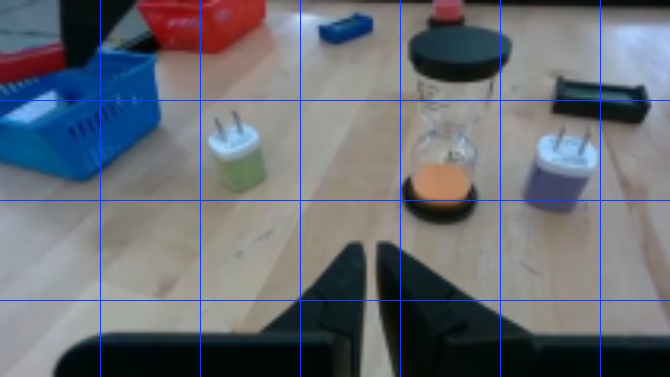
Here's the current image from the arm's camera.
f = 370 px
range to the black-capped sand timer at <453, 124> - 188 millimeters
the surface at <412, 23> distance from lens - 480 millimeters
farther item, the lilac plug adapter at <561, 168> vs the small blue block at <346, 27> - the small blue block
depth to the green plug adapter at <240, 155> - 234 millimeters
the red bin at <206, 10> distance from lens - 413 millimeters
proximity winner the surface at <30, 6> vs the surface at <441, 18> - the surface at <441, 18>
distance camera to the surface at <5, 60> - 228 millimeters
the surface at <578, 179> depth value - 201 millimeters
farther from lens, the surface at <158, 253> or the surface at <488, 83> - the surface at <158, 253>
